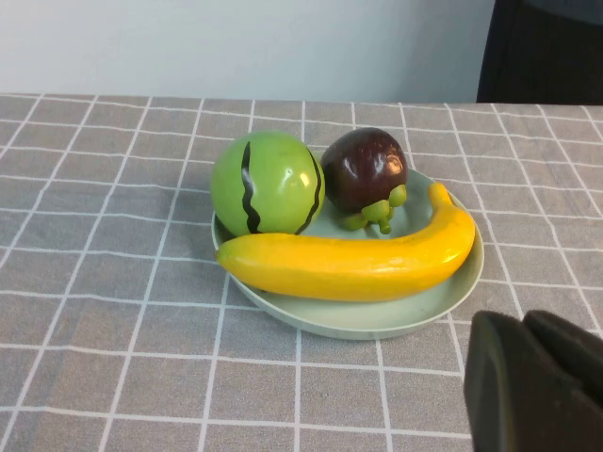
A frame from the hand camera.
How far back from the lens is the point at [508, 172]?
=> About 49.3cm
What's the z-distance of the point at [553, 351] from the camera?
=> About 9.4cm
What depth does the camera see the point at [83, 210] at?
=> About 41.3cm
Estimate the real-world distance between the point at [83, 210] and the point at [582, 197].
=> About 39.4cm
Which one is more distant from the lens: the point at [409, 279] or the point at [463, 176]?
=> The point at [463, 176]
